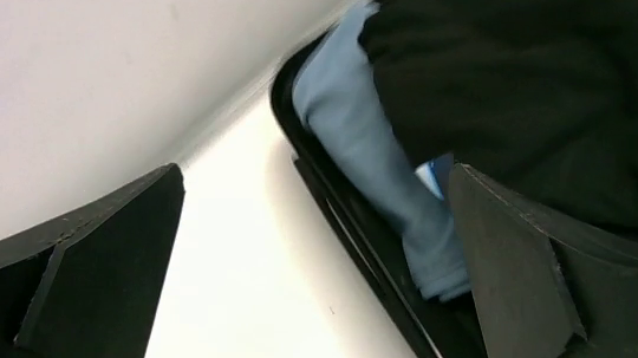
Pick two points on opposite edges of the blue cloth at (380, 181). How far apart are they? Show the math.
Real size ≈ 23.9 cm
Opposite edges: (328, 36), (419, 289)
Size in the image = √((419 - 328)² + (289 - 36)²) = 269 px
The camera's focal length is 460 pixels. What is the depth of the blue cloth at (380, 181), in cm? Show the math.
Distance from the camera = focal length × real size / size in the image = 460 × 23.9 / 269 = 40.9 cm
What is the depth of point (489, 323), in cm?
11.4
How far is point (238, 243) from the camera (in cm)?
50.6
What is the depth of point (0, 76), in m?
0.462
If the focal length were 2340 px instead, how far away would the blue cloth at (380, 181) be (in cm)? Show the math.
Distance from the camera = focal length × real size / size in the image = 2340 × 23.9 / 269 = 207.9 cm
